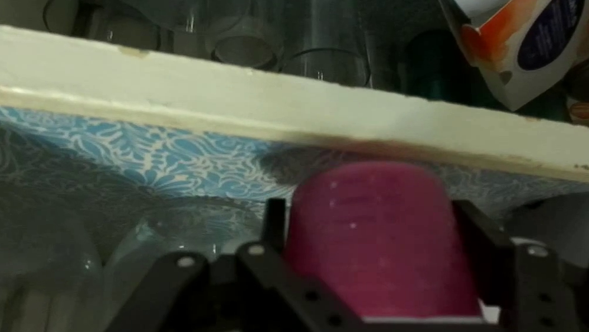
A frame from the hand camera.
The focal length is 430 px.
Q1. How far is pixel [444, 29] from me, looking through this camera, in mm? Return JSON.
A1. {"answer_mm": 551}

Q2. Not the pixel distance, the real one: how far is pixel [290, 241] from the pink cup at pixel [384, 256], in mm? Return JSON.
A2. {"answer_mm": 33}

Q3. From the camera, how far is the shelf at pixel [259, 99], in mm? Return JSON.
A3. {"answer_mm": 145}

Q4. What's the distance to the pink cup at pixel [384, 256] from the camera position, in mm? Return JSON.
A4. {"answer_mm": 124}

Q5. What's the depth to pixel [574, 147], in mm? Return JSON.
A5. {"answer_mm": 184}

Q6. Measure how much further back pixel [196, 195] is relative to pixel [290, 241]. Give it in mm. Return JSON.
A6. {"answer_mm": 60}

